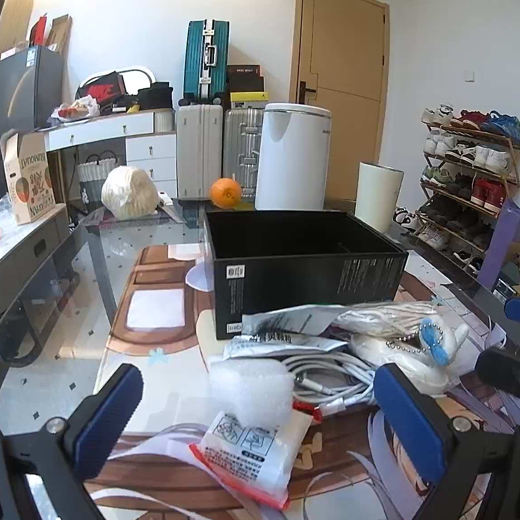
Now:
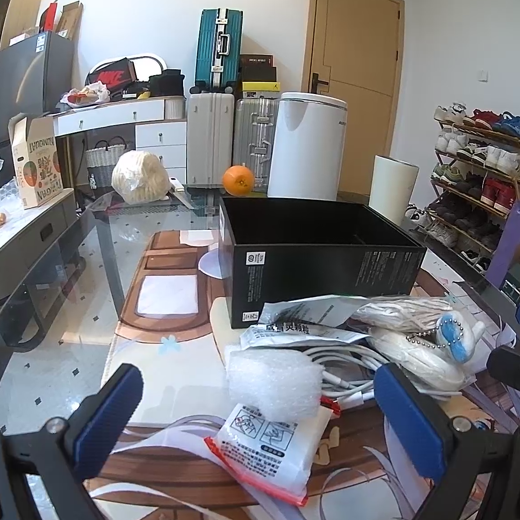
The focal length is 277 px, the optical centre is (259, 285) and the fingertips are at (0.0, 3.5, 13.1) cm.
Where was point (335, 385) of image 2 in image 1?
[317, 392]
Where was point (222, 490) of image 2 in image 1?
[209, 494]
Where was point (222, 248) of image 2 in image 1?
[208, 261]
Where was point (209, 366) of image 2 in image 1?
[195, 376]
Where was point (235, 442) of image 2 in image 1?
[217, 448]
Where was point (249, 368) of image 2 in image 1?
[226, 377]
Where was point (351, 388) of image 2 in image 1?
[333, 394]
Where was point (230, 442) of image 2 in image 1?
[213, 448]
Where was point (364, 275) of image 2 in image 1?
[345, 283]
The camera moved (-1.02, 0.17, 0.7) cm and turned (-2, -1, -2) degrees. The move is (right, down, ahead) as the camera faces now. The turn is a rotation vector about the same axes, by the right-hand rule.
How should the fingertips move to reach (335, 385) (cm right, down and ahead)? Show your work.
Same point in image 1: (317, 392)
Lens distortion: too large to triangulate
Depth ≈ 16.4 cm
Right of the camera ≈ 4.9 cm
Down from the camera ≈ 6.4 cm
Offset = (right, down, depth) − fingertips = (4.9, 6.4, 16.4) − (0.0, 3.5, 13.1) = (4.9, 2.9, 3.3) cm
Would the fingertips close on that exact spot? no
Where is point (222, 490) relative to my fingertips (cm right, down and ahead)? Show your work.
Same point in image 1: (209, 494)
Lens distortion: too large to triangulate
Depth ≈ 11.5 cm
Right of the camera ≈ -1.9 cm
Down from the camera ≈ 10.8 cm
Offset = (right, down, depth) − fingertips = (-1.9, 10.8, 11.5) − (0.0, 3.5, 13.1) = (-1.9, 7.3, -1.6) cm
Would the fingertips close on that exact spot? no
